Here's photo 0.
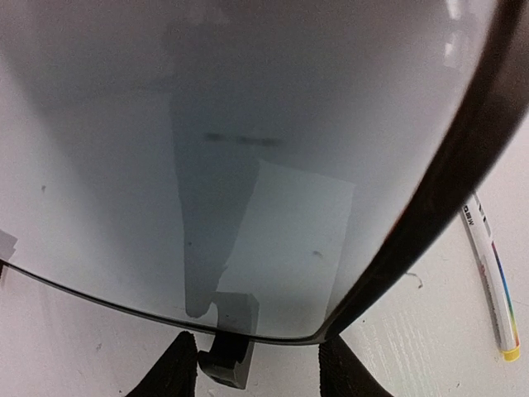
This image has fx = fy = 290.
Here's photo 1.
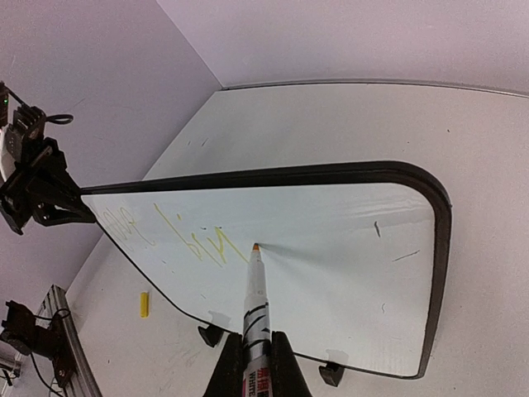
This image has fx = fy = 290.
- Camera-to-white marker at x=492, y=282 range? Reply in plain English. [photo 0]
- That's 108 mm.
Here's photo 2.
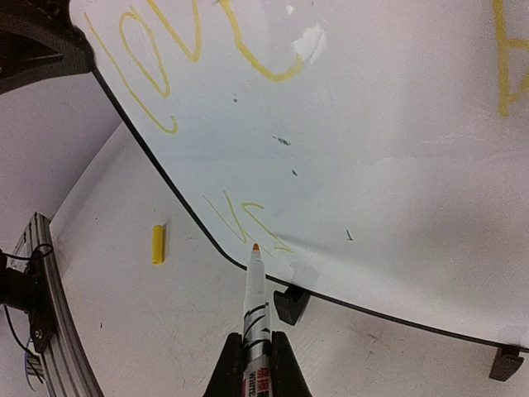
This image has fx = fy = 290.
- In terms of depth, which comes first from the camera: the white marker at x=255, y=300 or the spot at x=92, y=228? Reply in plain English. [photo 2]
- The white marker at x=255, y=300.
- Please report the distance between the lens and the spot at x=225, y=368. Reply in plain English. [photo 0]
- 89 mm.
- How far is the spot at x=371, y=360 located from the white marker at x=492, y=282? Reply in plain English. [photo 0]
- Roughly 76 mm in a straight line.
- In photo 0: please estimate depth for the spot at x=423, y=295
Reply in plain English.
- Roughly 112 mm.
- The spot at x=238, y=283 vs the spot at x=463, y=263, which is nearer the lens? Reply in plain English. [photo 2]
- Looks like the spot at x=463, y=263.
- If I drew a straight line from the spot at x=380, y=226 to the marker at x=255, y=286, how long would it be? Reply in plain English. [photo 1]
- About 54 mm, straight-line.
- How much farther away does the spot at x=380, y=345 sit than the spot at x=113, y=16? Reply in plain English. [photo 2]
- 84 mm.
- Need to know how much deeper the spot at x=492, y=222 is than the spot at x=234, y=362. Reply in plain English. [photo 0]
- My estimate is 28 mm.
